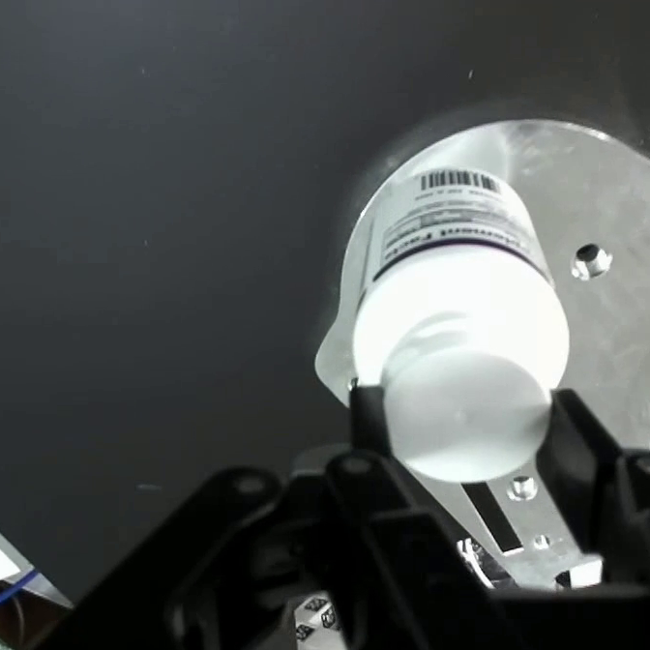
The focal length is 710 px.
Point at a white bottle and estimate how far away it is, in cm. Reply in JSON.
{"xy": [462, 325], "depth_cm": 16.0}
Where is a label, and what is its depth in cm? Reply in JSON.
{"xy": [454, 206], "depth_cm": 19.6}
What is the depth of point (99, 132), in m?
0.305
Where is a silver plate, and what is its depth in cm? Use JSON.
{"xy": [630, 204], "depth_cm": 27.4}
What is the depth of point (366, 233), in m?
0.295
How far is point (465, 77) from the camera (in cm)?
27.5
